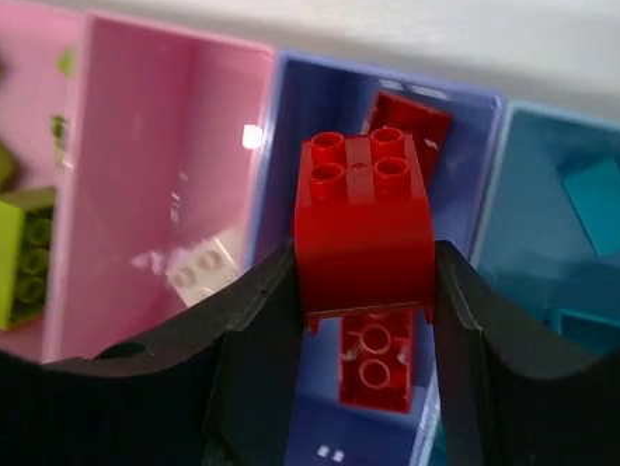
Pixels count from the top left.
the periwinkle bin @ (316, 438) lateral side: left
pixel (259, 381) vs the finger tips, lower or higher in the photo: lower
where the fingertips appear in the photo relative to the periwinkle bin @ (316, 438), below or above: above
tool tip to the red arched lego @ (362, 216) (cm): 1.9
